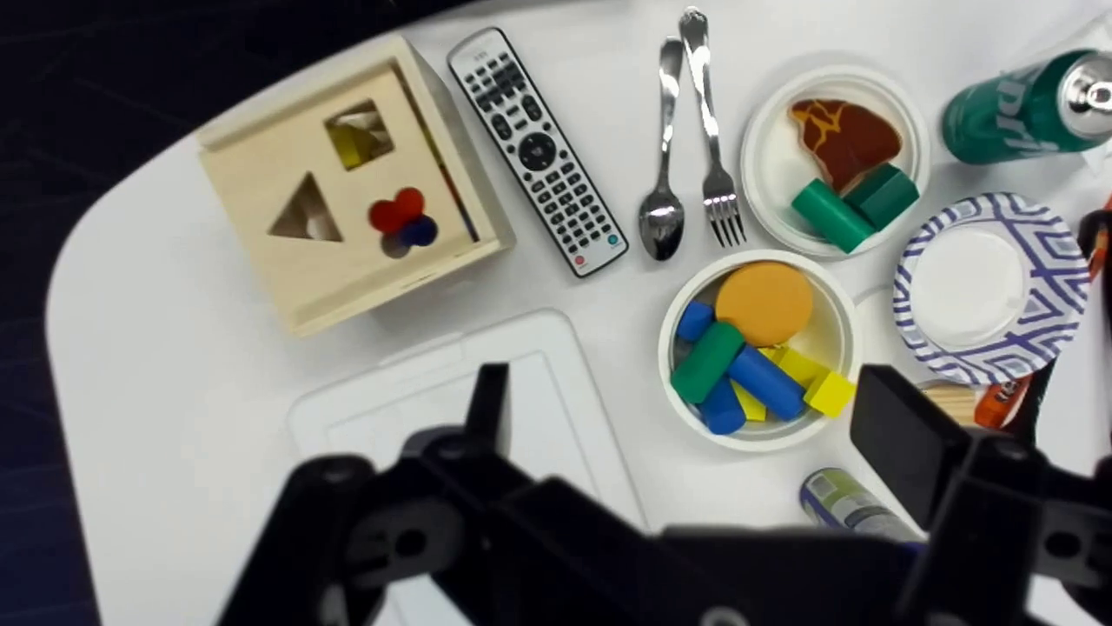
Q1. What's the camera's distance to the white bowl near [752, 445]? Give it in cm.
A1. 51.6cm.

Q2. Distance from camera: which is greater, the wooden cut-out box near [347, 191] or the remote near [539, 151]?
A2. The remote.

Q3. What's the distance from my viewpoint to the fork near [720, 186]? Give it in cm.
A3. 51.9cm.

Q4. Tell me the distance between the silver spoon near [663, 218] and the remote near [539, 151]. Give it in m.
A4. 0.113m.

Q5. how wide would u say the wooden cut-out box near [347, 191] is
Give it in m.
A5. 0.150m.

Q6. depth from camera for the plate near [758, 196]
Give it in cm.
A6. 51.4cm.

